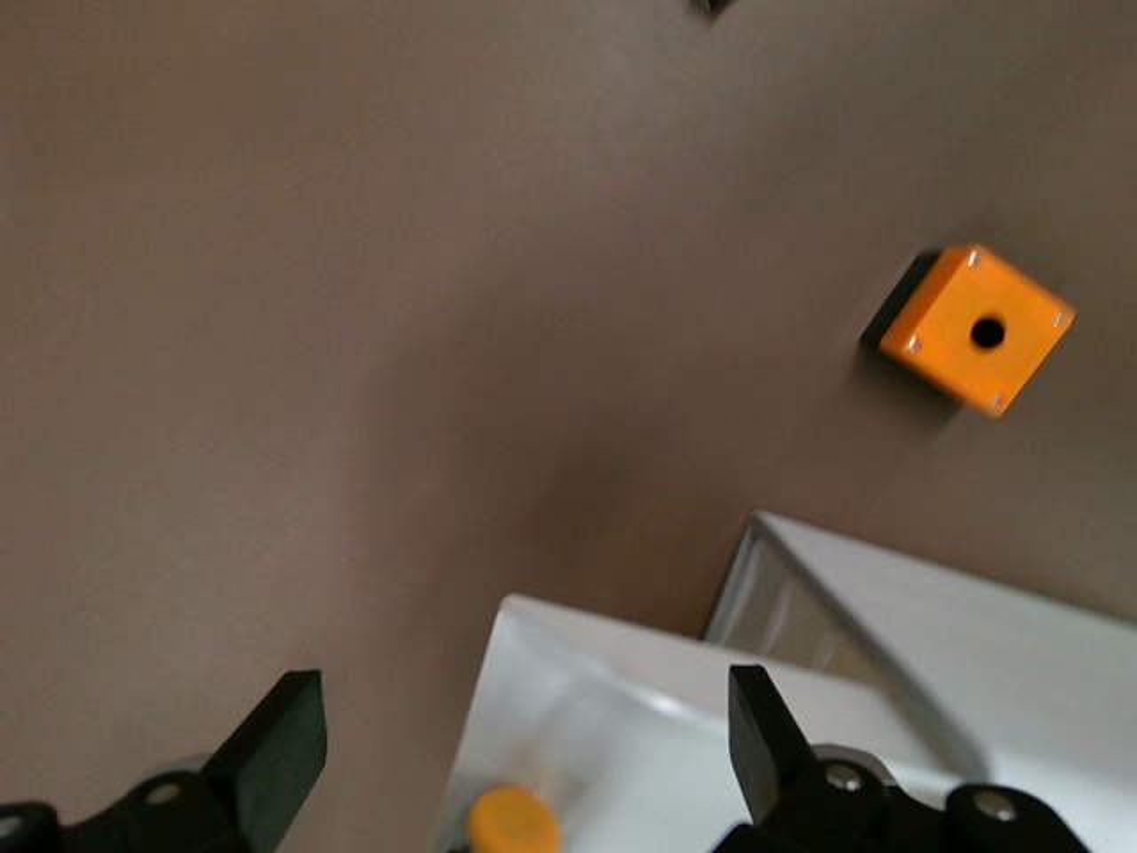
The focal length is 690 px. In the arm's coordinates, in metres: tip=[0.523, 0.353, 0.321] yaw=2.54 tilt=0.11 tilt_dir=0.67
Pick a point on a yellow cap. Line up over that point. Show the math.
Yellow cap: at (510, 821)
Where the gripper would land: (567, 412)
Offset right in the picture ≈ -0.018 m
Offset up in the picture ≈ -0.119 m
Picture right, in the arm's axes = (cos(yaw), sin(yaw)) = (cos(2.54), sin(2.54)) = (-0.824, 0.566)
Picture up, in the arm's axes = (-sin(yaw), cos(yaw)) = (-0.566, -0.824)
Move = offset right · picture right + offset up · picture up = -0.018 · (-0.824, 0.566) + (-0.119) · (-0.566, -0.824) = (0.082, 0.088) m
Goal = tip + move = (0.523, 0.353) + (0.082, 0.088) = (0.605, 0.441) m
Length of the move = √(0.082² + 0.088²) = 0.120 m
Lined up to begin with (within 0.02 m)? 0.120 ≥ 0.02, so no
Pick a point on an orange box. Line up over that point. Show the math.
Orange box: at (977, 327)
Where the gripper would land: (567, 412)
Offset right in the picture ≈ 0.251 m
Offset up in the picture ≈ 0.060 m
Picture right, in the arm's axes = (cos(yaw), sin(yaw)) = (cos(2.54), sin(2.54)) = (-0.824, 0.566)
Picture up, in the arm's axes = (-sin(yaw), cos(yaw)) = (-0.566, -0.824)
Move = offset right · picture right + offset up · picture up = 0.251 · (-0.824, 0.566) + 0.060 · (-0.566, -0.824) = (-0.241, 0.093) m
Goal = tip + move = (0.523, 0.353) + (-0.241, 0.093) = (0.282, 0.446) m
Length of the move = √((-0.241)² + 0.093²) = 0.258 m
Lined up to begin with (within 0.02 m)? 0.258 ≥ 0.02, so no
